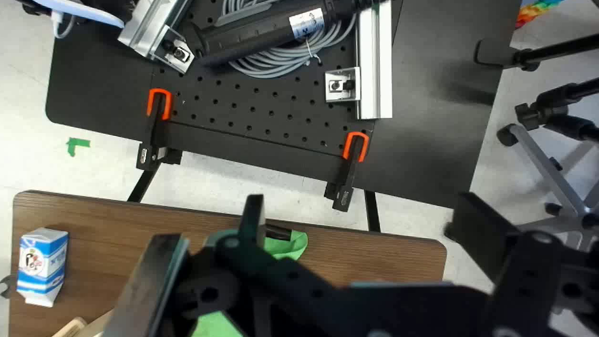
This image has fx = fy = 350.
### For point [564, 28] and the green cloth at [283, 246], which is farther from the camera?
point [564, 28]

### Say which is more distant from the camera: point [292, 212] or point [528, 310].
point [292, 212]

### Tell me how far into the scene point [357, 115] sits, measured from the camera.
45.3 centimetres

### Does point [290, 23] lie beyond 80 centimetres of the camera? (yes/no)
no

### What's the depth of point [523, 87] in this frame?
120.1 centimetres

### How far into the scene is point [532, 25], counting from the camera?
114.2 centimetres

